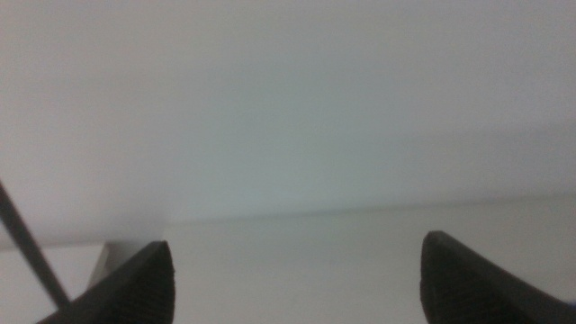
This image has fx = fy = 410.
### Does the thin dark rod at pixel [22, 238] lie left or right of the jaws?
left

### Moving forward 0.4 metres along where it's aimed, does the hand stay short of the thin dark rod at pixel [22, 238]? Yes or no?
No.

